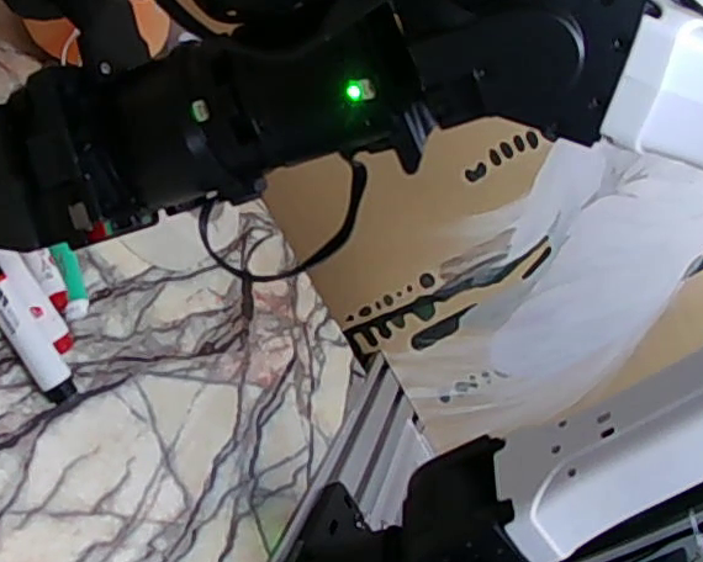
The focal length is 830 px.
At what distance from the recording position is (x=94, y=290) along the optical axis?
440mm

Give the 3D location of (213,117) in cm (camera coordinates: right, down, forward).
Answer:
(-4.7, -5.7, 28.1)

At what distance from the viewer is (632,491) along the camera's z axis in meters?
0.386

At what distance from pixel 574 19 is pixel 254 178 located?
129 mm

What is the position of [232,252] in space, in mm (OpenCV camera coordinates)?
(-88, -21, 604)

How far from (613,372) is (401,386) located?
20.6cm

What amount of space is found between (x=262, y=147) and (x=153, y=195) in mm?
46

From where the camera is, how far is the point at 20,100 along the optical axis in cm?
28.9

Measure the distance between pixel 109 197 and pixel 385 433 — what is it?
0.459 meters

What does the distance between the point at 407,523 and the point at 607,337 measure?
1.184 ft

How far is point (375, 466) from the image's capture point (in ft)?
2.143

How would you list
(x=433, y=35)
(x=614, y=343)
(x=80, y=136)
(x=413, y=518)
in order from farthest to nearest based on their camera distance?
(x=614, y=343)
(x=413, y=518)
(x=80, y=136)
(x=433, y=35)

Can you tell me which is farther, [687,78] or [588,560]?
[588,560]

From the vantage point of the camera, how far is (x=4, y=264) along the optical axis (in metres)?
0.366

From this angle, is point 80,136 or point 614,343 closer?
point 80,136

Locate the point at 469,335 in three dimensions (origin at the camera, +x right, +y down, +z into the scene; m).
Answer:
(0.110, 0.049, 0.756)

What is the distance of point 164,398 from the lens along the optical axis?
450mm

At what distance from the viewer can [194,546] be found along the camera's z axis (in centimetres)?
41.4

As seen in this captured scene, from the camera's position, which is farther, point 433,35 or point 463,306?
point 463,306

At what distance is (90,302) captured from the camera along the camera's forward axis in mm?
430

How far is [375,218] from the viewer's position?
0.738 meters

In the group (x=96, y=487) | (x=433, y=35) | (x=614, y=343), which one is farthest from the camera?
(x=614, y=343)

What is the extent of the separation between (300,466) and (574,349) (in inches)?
12.33
